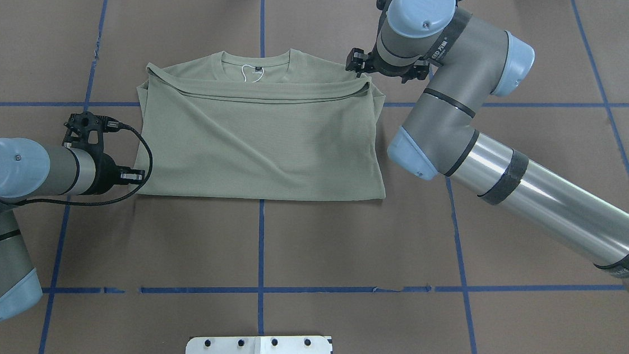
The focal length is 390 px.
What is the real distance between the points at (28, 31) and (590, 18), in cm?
141.3
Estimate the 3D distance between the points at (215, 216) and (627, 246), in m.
0.64
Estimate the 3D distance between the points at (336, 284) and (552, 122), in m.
0.62
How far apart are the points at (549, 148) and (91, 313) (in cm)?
100.7
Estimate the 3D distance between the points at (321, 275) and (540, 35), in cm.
81.0
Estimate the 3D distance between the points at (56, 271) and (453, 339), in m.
0.77
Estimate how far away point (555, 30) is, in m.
0.98
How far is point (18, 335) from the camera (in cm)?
72.2
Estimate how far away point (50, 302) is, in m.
0.74
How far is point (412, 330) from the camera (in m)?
0.74
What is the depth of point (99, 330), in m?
0.73
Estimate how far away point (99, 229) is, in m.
0.79
